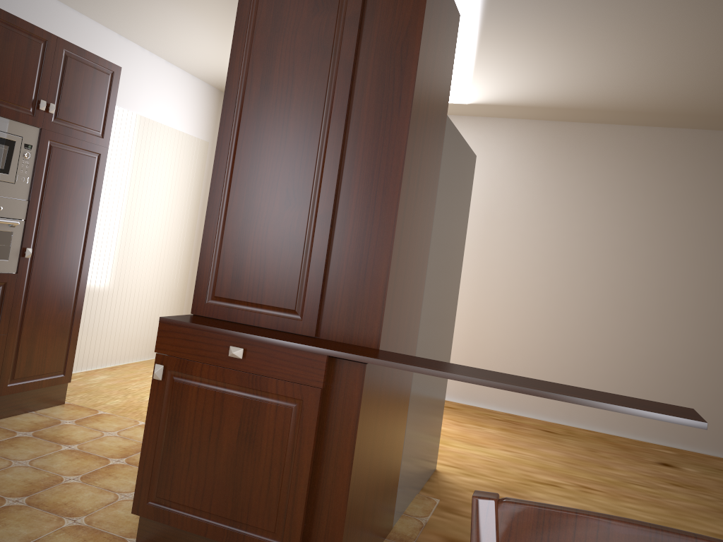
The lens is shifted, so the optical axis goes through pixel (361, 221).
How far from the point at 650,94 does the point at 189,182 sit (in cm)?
375

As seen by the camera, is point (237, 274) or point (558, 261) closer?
point (237, 274)

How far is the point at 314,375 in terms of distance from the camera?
1954mm

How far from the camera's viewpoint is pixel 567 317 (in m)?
5.07

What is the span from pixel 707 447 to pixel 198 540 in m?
4.11

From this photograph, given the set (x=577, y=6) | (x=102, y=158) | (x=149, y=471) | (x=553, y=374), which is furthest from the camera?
(x=553, y=374)

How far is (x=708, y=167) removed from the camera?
4848 mm

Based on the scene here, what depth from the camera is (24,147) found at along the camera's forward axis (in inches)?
125

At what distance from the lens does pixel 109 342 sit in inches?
188

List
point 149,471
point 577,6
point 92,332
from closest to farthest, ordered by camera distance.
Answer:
point 149,471, point 577,6, point 92,332

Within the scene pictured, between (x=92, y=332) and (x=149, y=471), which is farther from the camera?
(x=92, y=332)

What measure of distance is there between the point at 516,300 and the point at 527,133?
1.42 meters

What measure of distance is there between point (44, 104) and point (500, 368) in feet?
12.7

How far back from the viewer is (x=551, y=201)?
5.19 metres

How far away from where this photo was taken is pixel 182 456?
2.07 metres

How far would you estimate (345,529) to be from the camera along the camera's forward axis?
77.0 inches

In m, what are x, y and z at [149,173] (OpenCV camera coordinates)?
(-1.70, -0.38, 5.00)

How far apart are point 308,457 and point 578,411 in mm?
3666

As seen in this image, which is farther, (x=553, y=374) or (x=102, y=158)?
(x=553, y=374)

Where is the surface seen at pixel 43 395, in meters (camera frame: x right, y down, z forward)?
(-1.78, 0.98, 3.50)

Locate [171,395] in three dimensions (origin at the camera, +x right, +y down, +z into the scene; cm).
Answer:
(-64, 59, 211)

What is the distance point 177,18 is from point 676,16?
2890mm

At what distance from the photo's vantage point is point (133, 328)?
16.5ft
